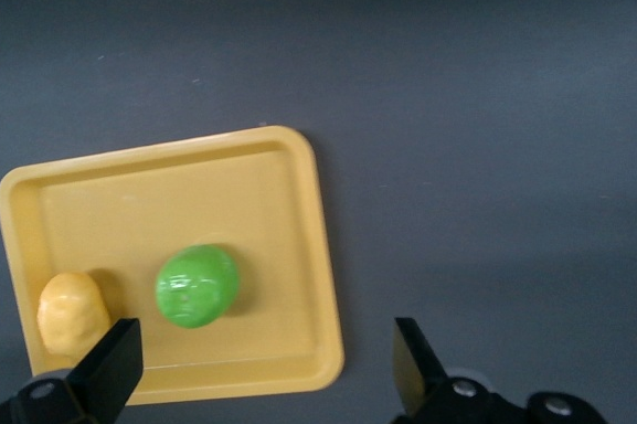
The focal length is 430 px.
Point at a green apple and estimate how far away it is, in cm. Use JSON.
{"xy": [195, 285], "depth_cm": 38.0}
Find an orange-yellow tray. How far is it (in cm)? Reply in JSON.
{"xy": [172, 200], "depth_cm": 44.3}
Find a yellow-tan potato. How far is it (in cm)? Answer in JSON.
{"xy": [72, 310], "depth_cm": 40.7}
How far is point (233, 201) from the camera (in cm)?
43.7
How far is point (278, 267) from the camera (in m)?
0.440
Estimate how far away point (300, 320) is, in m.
0.443
